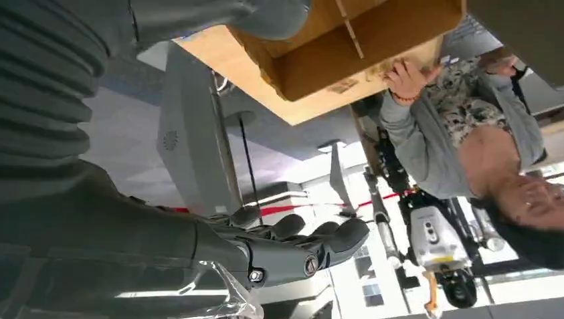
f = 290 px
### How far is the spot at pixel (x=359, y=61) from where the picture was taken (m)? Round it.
0.3 m

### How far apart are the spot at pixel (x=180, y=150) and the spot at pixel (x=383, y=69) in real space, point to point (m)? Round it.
0.9 m

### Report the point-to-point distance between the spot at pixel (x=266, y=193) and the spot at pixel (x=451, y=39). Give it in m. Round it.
5.2 m

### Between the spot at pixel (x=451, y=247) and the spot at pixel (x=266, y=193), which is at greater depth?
The spot at pixel (x=266, y=193)

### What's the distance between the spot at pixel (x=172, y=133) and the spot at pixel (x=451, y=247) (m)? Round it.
1.6 m

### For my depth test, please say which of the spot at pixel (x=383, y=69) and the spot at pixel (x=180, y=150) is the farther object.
The spot at pixel (x=180, y=150)

